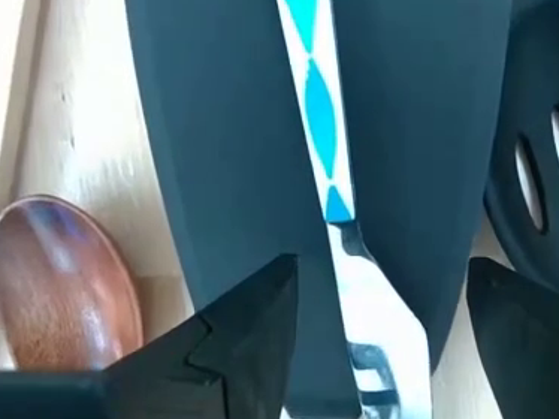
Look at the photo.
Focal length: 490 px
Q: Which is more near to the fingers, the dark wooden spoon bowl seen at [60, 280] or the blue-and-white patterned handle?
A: The blue-and-white patterned handle.
